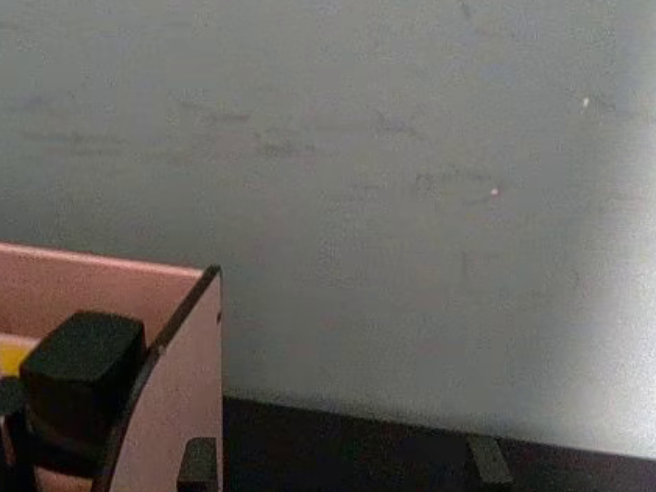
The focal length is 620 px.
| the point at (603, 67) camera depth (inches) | 12 |
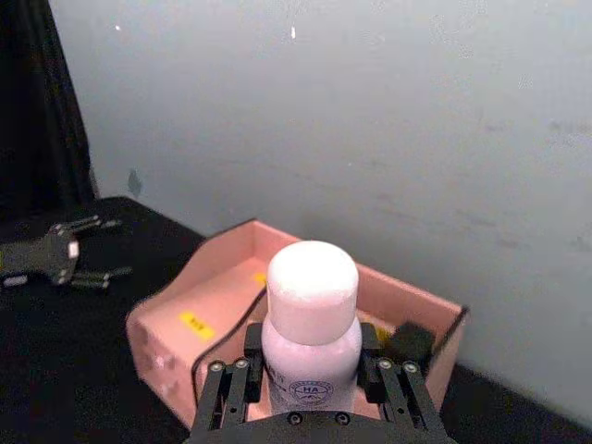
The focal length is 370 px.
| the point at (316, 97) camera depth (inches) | 18 |
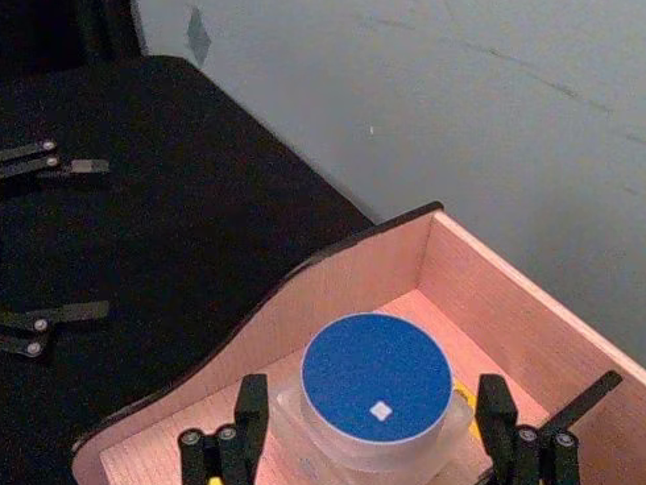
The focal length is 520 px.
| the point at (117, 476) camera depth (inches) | 8 |
